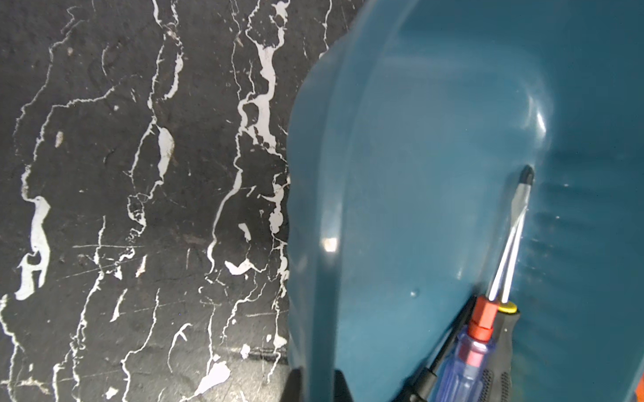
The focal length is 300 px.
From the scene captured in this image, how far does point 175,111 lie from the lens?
17.6 cm

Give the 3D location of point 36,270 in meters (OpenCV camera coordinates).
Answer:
(-0.153, 0.035, 0.157)

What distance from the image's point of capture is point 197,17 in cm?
18.2

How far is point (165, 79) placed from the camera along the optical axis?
0.18m

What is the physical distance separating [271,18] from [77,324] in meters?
0.20

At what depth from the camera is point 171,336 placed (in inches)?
6.59

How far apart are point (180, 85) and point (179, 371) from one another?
156mm

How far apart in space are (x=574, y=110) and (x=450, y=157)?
0.07 metres

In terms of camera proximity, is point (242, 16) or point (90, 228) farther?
point (242, 16)

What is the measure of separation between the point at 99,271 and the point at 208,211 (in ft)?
0.21

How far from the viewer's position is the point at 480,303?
17.8 cm

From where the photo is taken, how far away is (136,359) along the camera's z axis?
16.3 centimetres

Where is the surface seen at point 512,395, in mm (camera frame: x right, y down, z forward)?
(118, 113, 176)

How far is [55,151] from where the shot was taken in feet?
0.53

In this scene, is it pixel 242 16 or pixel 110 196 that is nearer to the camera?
pixel 110 196

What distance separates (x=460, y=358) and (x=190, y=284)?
0.17 meters

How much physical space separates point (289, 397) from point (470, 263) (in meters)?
0.15

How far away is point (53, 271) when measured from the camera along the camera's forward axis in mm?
159

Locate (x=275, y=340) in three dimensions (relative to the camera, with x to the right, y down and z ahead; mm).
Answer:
(-29, 81, 178)

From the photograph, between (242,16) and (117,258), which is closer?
(117,258)

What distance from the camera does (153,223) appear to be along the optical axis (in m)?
0.17
